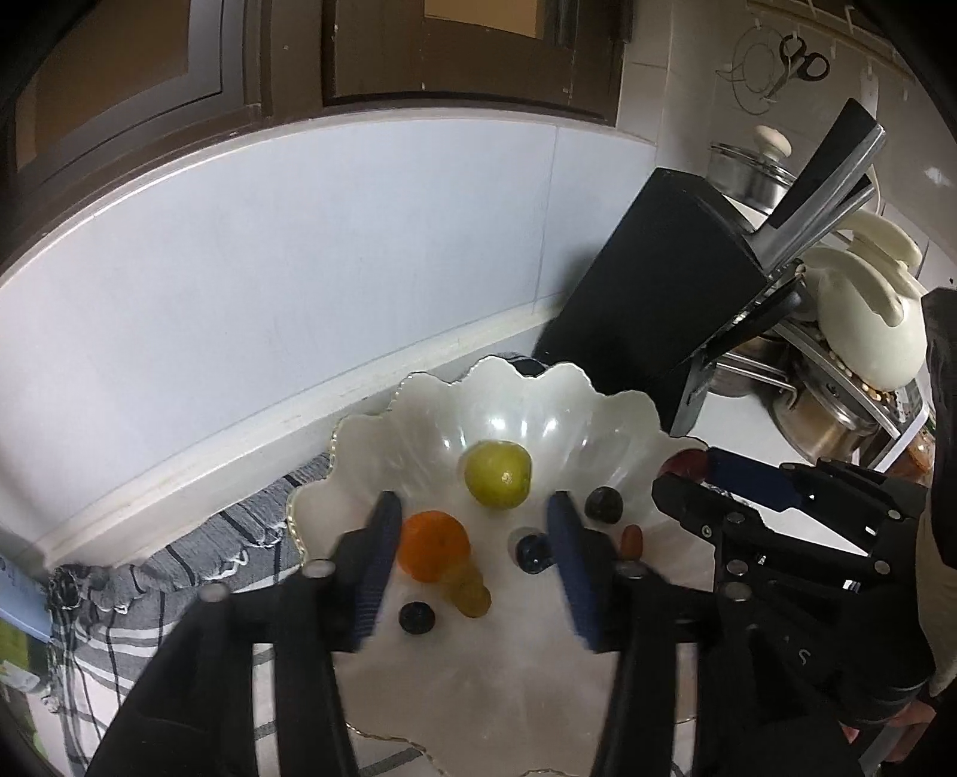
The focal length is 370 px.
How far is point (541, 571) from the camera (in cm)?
22.7
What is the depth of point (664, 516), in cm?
23.9
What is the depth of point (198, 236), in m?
0.148
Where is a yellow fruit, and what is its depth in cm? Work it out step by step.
Pixel: (496, 473)
Opposite edges: (463, 475), (531, 475)
Apparent size = 531 - 463 = 68 px
Physical size ≈ 4.6 cm
Depth = focal length × physical size / apparent size = 370 × 4.6 / 68 = 25.0 cm
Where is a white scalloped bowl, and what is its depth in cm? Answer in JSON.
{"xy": [506, 694], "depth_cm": 17.2}
